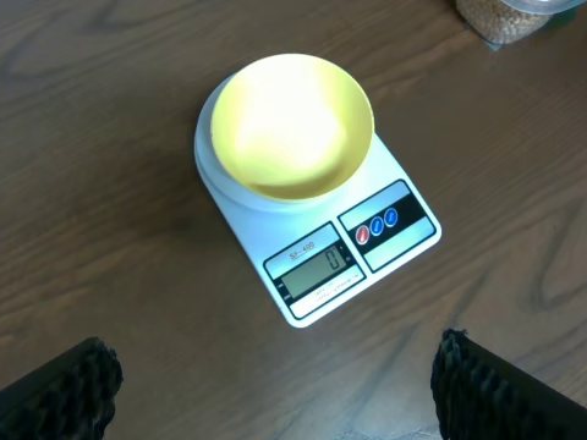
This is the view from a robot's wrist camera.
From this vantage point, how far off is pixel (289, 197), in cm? 30.8 centimetres.
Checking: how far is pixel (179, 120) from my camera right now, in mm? 381 millimetres.
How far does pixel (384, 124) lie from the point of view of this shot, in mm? 384 millimetres.
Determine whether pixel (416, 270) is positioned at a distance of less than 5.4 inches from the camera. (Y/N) N.
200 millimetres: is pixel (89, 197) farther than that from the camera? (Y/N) Y.
